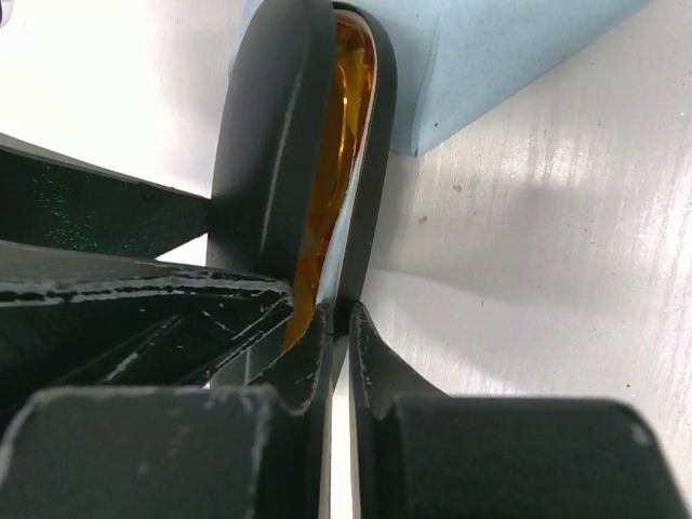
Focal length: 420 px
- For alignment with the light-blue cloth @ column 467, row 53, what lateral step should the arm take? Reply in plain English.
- Centering the tool tip on the light-blue cloth @ column 467, row 53 calls for a sideways translation of 4 centimeters to the right.
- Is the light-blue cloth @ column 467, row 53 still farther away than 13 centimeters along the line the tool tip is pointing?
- no
